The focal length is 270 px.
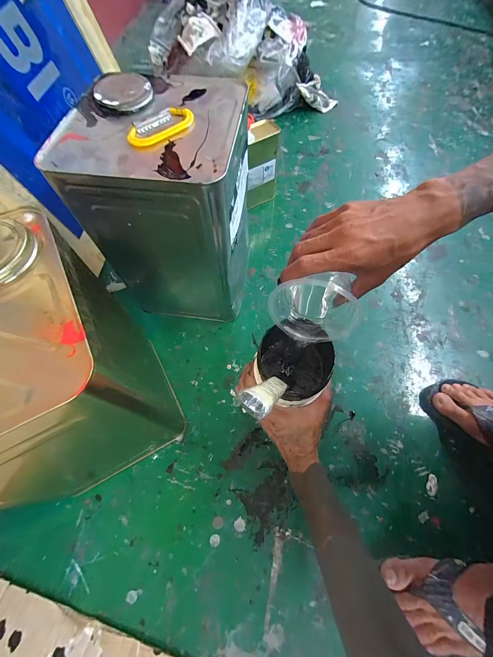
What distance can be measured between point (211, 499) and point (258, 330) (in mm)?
337

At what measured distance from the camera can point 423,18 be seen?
1.328 m

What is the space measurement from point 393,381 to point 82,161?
2.108ft

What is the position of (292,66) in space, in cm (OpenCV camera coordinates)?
(15.2, -86.6, 88.4)

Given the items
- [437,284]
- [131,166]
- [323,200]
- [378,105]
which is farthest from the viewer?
[378,105]

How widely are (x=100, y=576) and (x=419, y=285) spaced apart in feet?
2.772

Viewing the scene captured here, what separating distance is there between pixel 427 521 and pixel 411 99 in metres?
1.389

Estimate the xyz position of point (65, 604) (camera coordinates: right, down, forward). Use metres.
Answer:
(-0.271, 0.412, 0.399)

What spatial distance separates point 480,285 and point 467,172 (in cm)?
50.9

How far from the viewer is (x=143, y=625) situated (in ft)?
1.286

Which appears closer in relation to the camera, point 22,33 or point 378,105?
point 22,33

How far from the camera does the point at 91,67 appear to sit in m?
0.621

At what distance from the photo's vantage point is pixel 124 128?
1.200 feet

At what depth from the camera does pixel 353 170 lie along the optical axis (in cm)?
84.1

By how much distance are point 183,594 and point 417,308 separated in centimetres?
70.6

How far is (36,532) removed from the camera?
0.438m

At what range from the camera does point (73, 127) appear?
36.5 cm

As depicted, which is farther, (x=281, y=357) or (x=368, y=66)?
(x=368, y=66)

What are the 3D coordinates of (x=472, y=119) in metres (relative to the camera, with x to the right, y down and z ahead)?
(0.813, -0.752, 0.962)

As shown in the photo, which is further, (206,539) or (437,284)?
(437,284)

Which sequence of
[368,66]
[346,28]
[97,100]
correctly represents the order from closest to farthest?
[97,100]
[368,66]
[346,28]

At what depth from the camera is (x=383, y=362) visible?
0.574 meters

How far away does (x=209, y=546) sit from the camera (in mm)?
438
